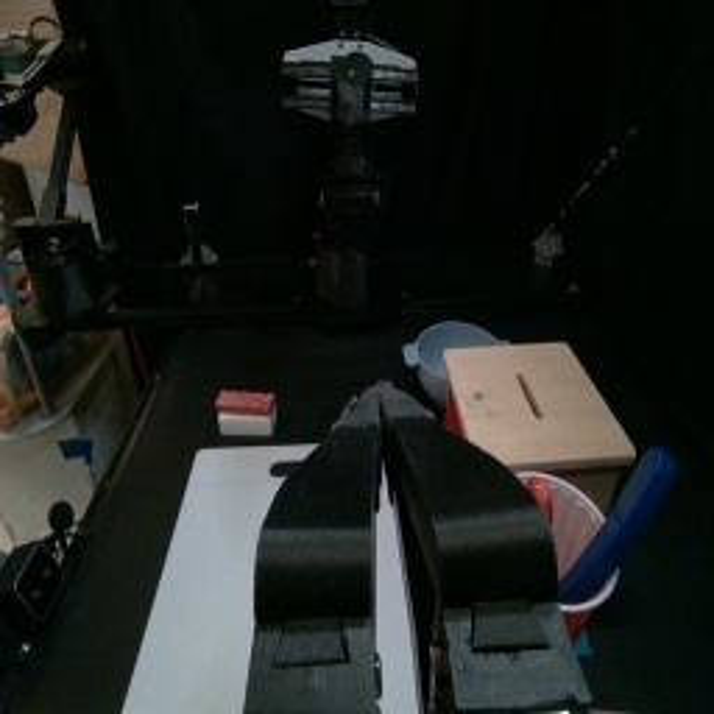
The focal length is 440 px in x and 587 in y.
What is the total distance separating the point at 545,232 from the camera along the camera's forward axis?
35.49 inches

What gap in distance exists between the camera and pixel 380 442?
11.9 cm

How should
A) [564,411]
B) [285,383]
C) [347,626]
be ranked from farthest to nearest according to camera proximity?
1. [285,383]
2. [564,411]
3. [347,626]

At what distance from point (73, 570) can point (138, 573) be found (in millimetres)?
64

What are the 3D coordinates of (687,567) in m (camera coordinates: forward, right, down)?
(0.439, 0.333, 0.160)

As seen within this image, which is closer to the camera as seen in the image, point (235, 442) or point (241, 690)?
point (241, 690)

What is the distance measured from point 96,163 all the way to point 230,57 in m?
0.290

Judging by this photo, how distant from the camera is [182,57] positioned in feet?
2.534

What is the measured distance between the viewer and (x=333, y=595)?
7.1 centimetres

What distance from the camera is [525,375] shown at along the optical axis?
0.482 m

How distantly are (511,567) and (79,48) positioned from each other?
0.890 m

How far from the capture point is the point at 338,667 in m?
0.067

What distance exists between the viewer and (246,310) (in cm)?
77.3

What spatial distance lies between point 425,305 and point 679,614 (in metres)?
0.484

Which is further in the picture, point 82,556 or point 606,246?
point 606,246

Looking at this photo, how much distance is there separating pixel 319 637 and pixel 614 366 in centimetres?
73.5

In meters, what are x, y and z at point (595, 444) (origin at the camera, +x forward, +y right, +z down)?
(0.407, 0.221, 0.061)

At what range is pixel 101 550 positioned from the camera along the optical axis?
0.452 metres

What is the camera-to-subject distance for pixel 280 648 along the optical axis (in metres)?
0.069

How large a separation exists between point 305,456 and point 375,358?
0.199 meters

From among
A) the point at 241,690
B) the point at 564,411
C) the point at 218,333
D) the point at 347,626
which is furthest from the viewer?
the point at 218,333

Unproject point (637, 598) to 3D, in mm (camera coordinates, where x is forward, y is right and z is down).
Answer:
(415, 267, 173)

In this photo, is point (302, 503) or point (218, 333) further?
point (218, 333)
